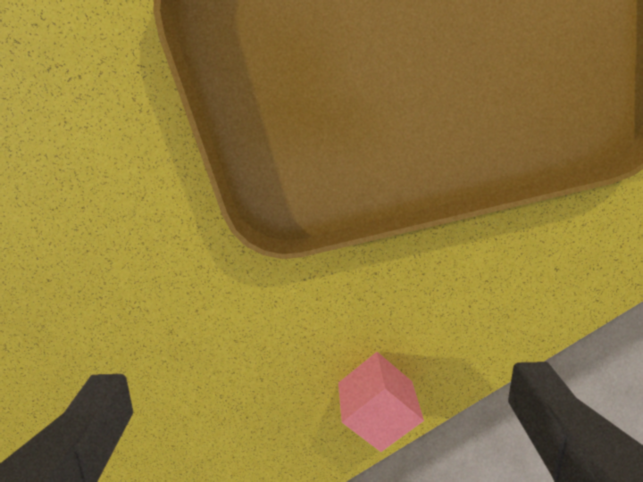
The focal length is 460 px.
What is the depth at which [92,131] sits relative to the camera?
0.25 metres

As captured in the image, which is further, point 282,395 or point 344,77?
point 282,395

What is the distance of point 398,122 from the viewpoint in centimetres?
24.6

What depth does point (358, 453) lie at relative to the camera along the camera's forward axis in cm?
34.4

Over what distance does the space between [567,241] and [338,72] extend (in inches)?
6.78

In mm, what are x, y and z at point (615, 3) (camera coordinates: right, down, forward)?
(146, -118, 226)

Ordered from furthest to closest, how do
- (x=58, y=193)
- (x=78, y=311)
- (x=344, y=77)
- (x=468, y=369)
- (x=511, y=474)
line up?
(x=511, y=474)
(x=468, y=369)
(x=78, y=311)
(x=58, y=193)
(x=344, y=77)

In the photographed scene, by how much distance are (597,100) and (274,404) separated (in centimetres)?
27.5

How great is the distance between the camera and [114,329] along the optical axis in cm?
29.6

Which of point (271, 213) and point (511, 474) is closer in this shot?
point (271, 213)

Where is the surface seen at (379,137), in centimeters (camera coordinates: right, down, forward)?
(3.2, -5.6, 24.9)

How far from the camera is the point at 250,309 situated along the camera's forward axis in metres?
0.29

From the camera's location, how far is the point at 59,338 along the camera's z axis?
29.8 cm

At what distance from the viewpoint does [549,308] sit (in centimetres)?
29.8

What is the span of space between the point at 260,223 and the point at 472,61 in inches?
5.67

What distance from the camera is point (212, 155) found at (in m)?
0.24

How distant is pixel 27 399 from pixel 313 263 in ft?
0.73

